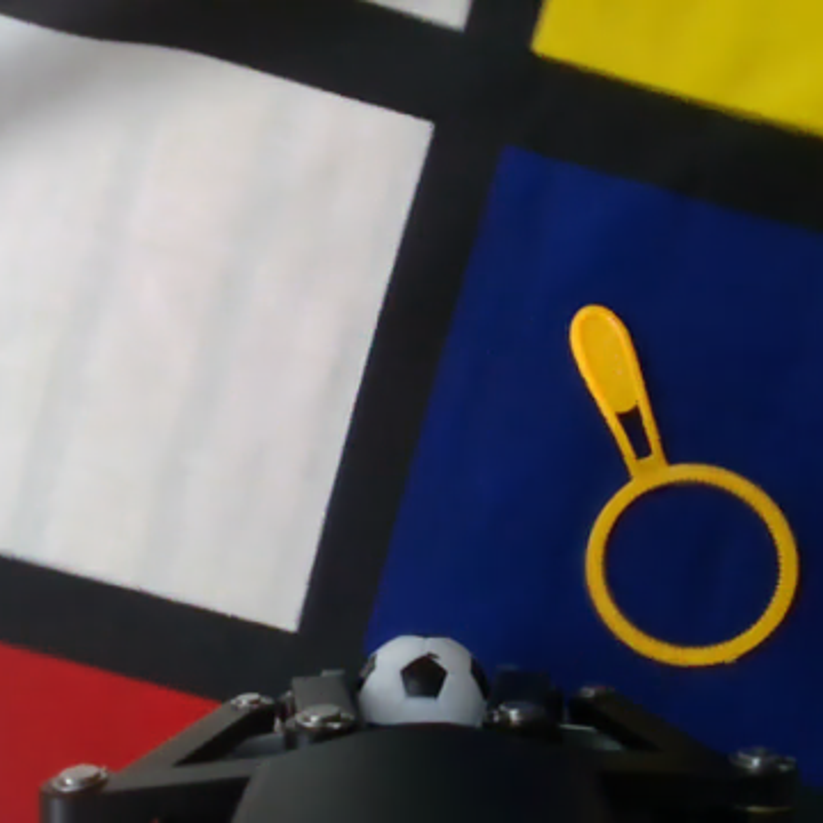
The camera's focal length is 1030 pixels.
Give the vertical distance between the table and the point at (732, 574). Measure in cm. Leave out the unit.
0.0
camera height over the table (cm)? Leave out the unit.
30.5
